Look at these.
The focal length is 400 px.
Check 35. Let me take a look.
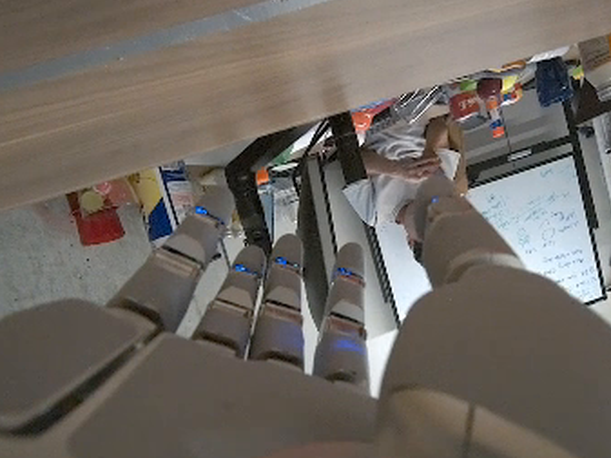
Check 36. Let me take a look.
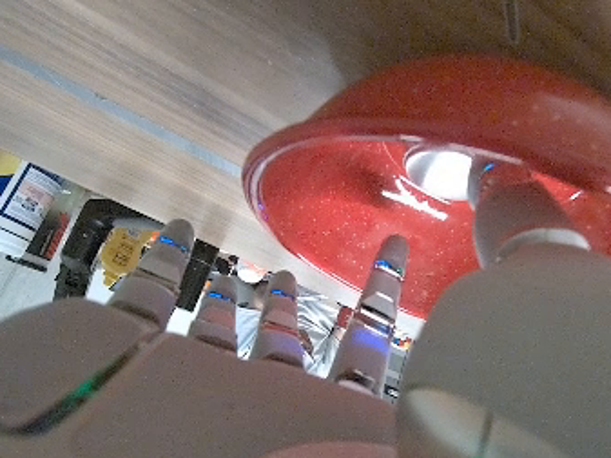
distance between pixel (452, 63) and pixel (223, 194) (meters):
0.254
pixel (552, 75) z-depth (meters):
0.098
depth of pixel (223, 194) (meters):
0.335
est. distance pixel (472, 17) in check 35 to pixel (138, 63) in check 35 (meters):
0.289
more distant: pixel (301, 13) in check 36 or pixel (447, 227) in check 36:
pixel (447, 227) in check 36
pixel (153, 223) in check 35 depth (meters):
0.826
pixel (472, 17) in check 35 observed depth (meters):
0.376
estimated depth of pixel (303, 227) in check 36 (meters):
0.189
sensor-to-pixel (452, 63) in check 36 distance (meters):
0.103
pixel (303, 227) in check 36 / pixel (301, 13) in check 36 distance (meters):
0.080
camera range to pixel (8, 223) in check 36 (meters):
0.757
